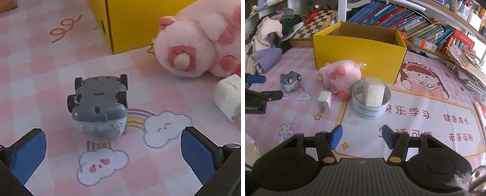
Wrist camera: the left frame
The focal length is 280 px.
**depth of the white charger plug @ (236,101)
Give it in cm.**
I'd estimate 21.8 cm.

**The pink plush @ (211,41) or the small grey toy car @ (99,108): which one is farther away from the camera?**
The pink plush, by depth.

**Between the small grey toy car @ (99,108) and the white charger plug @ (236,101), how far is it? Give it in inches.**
Around 4.4 in.

